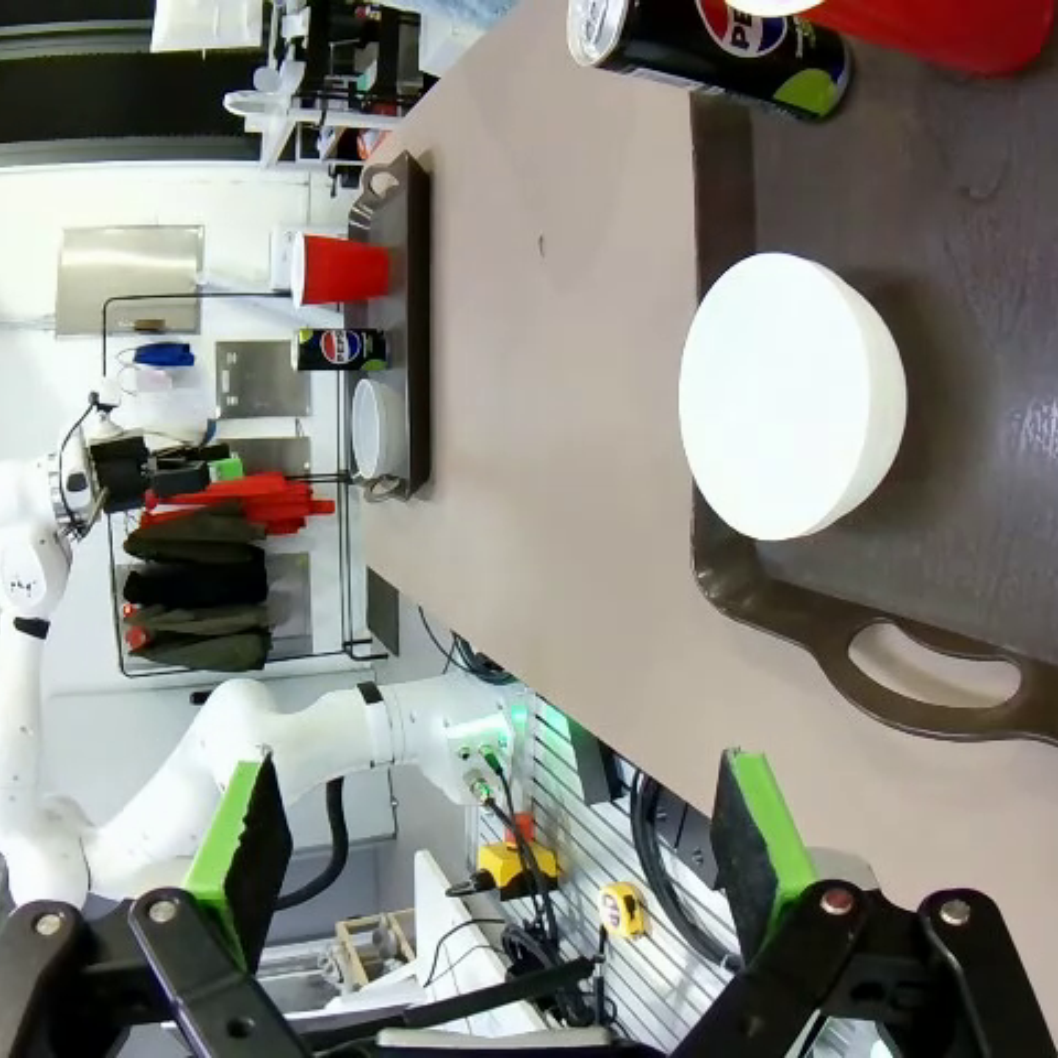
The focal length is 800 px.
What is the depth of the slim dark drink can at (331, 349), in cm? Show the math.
Actual span ≈ 11.4 cm
Endpoints: (292, 349), (384, 349)
Span in pixels = 384 - 292 = 92 px
Depth = focal length * actual span / span in pixels = 800 * 11.4 / 92 = 99.1 cm
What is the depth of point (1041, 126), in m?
0.20
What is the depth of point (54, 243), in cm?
356.6
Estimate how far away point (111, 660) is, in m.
4.00
